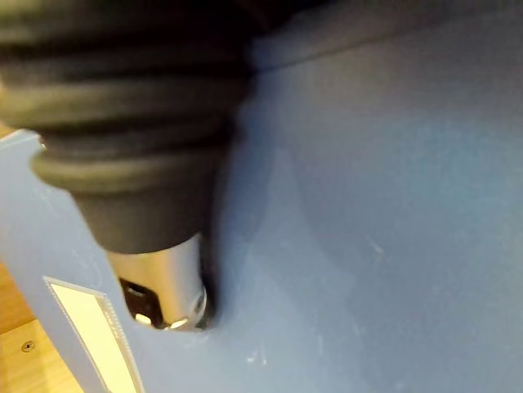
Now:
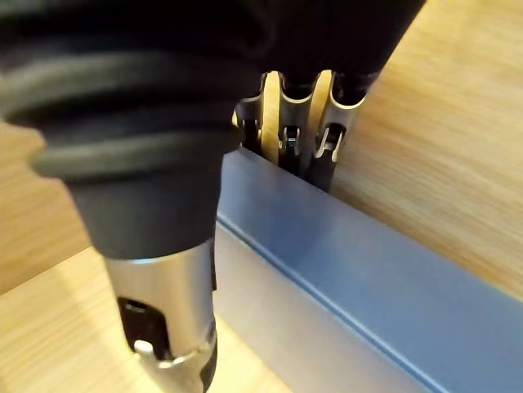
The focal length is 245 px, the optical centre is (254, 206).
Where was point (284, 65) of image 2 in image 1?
on the gripper
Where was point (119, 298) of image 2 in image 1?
on the gripper
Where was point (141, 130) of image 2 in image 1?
on the gripper
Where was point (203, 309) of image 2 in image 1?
on the gripper
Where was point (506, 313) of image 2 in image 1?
out of view
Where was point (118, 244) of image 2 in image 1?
on the gripper
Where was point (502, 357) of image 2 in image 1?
out of view
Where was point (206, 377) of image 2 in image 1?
on the gripper
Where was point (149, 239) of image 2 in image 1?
on the gripper
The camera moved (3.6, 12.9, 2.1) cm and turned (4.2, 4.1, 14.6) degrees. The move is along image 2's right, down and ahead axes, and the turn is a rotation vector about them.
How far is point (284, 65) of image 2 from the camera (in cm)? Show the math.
Same point in image 1: it moves with the camera, so can't triangulate
Depth ≈ 6.9 cm
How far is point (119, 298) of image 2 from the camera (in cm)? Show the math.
Same point in image 1: it moves with the camera, so can't triangulate
Depth ≈ 6.3 cm
